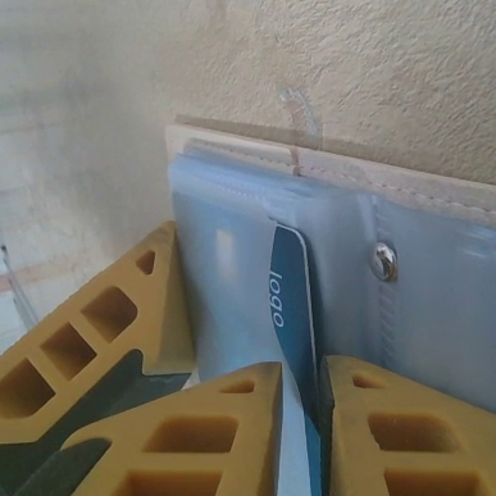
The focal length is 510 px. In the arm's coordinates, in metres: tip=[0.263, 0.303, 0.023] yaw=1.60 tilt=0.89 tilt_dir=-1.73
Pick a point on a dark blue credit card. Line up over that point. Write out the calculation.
Dark blue credit card: at (295, 299)
Going straight down, the gripper lands at: (322, 372)
Error right in the image: about -0.009 m
Error up in the image: about 0.012 m
Image right, in the arm's axes = (cos(yaw), sin(yaw)) = (cos(1.60), sin(1.60)) = (-0.029, 1.000)
Image up, in the arm's axes = (-sin(yaw), cos(yaw)) = (-1.000, -0.029)
Move = error right * image right + error up * image up = -0.009 * (-0.029, 1.000) + 0.012 * (-1.000, -0.029) = (-0.012, -0.009) m
New position = tip + move = (0.263, 0.303) + (-0.012, -0.009) = (0.251, 0.294) m
Length of the move = sqrt((-0.012)^2 + (-0.009)^2) = 0.015 m
Lined up to begin with (within 0.02 m)? 0.015 < 0.02, so yes
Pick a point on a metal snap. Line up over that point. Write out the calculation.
Metal snap: at (381, 262)
Going straight down, the gripper lands at: (322, 372)
Error right in the image: about 0.008 m
Error up in the image: about 0.024 m
Image right, in the arm's axes = (cos(yaw), sin(yaw)) = (cos(1.60), sin(1.60)) = (-0.029, 1.000)
Image up, in the arm's axes = (-sin(yaw), cos(yaw)) = (-1.000, -0.029)
Move = error right * image right + error up * image up = 0.008 * (-0.029, 1.000) + 0.024 * (-1.000, -0.029) = (-0.024, 0.007) m
New position = tip + move = (0.263, 0.303) + (-0.024, 0.007) = (0.239, 0.310) m
Length of the move = sqrt((-0.024)^2 + 0.007^2) = 0.025 m
Lined up to begin with (within 0.02 m)? 0.025 >= 0.02, so no
